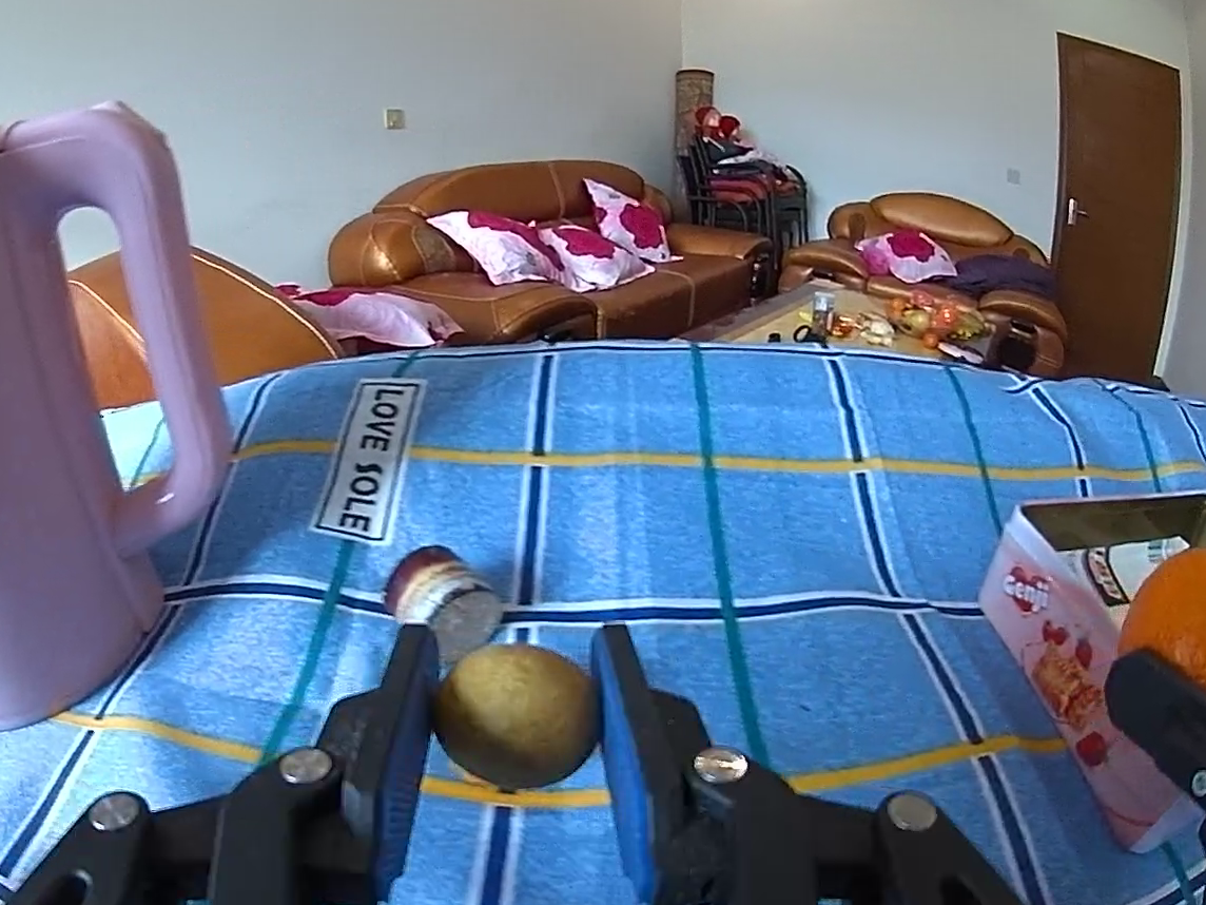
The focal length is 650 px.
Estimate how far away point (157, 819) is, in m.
0.07
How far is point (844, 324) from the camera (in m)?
1.65
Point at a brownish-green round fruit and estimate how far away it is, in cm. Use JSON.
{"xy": [517, 714], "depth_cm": 9.9}
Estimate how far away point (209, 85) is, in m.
1.71
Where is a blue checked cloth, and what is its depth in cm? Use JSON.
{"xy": [785, 518], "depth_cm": 26.5}
